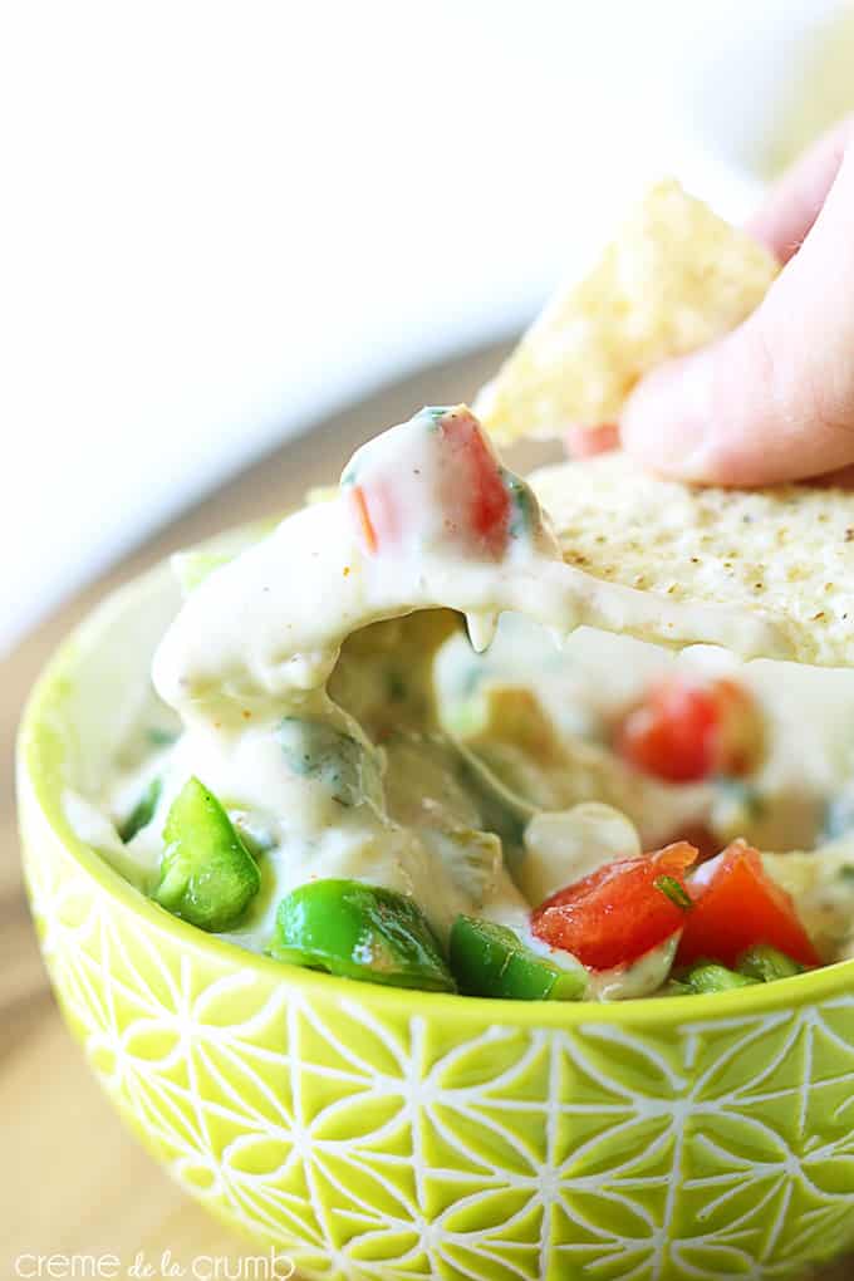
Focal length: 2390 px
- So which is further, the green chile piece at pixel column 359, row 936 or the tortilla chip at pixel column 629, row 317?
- The tortilla chip, I'd say.
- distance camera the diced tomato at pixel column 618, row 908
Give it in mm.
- I'd estimate 258 mm.
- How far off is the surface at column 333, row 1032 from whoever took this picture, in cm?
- I'd say 23.7 cm.
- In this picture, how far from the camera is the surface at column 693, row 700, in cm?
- It's 32.2 cm away.
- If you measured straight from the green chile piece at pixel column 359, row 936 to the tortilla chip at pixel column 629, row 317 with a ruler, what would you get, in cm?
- That's roughly 9.5 cm.
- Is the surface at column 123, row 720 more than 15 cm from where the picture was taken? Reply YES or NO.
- YES
